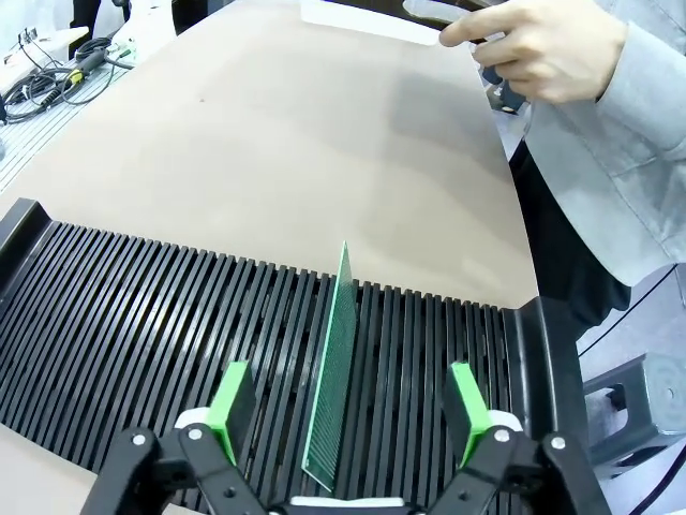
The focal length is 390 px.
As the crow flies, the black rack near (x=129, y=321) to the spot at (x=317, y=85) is 0.424 m.
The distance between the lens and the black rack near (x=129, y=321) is 0.238 m.
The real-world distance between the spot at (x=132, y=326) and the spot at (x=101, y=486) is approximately 0.188 m.
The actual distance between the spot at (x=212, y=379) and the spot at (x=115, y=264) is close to 0.129 m.
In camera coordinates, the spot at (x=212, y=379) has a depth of 0.224 m.
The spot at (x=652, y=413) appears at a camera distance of 0.759 m.
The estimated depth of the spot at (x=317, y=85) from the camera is 0.514 m.
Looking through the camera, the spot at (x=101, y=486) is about 0.069 m away.
